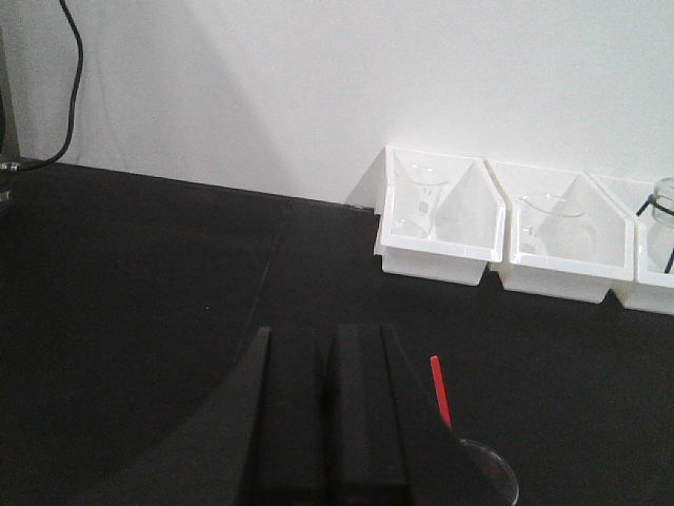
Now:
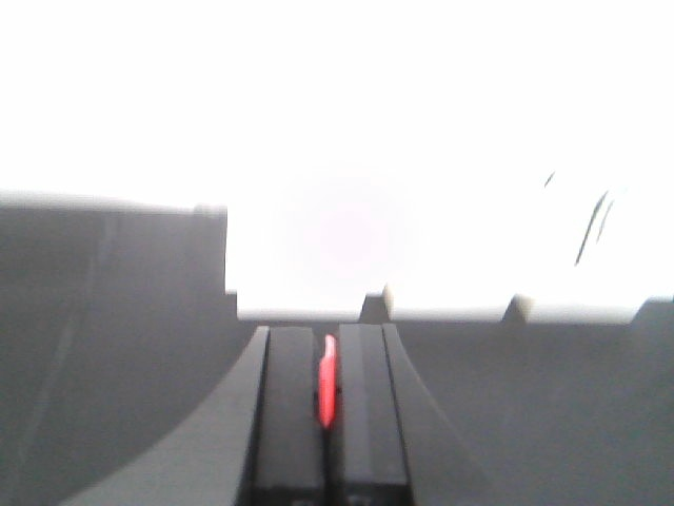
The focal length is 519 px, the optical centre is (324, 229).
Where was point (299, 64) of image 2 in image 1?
[441, 91]
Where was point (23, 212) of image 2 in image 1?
[224, 192]
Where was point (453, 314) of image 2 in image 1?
[557, 290]
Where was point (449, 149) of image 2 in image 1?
[560, 165]
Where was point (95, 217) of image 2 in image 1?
[273, 200]
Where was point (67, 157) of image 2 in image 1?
[261, 154]
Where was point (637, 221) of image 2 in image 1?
out of view
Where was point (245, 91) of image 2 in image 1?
[397, 110]
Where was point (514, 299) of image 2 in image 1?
[612, 287]
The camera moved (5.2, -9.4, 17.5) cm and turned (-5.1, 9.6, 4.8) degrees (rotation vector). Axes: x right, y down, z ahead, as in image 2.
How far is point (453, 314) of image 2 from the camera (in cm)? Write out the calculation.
Match in image 1: (557, 290)
Lens distortion: small
With the camera's turn undone = (557, 290) rotated by (5.1, -9.6, -4.8) degrees = (460, 226)
Parallax in y = 226 - 314 = -88 px
Pixels from centre = 226 - 229 = -3 px
Depth = (focal length · move down - pixels from centre · move ahead) / parallax = (519 · (-9.4) - (-3) · 17.5) / (-88) = (-4878.6 - (-52.5)) / (-88) = -4826.1 / (-88) = 54.8 cm
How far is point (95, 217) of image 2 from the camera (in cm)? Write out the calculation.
Match in image 1: (273, 200)
Lens distortion: small
With the camera's turn undone = (273, 200) rotated by (5.1, -9.6, -4.8) degrees = (178, 160)
Parallax in x = 178 - 95 = 83 px
Pixels from centre = 178 - 324 = -146 px
Depth = (focal length · move right - pixels from centre · move ahead) / parallax = (519 · 5.2 - (-146) · 17.5) / 83 = (2698.8 - (-2555)) / 83 = 5253.8 / 83 = 63.3 cm
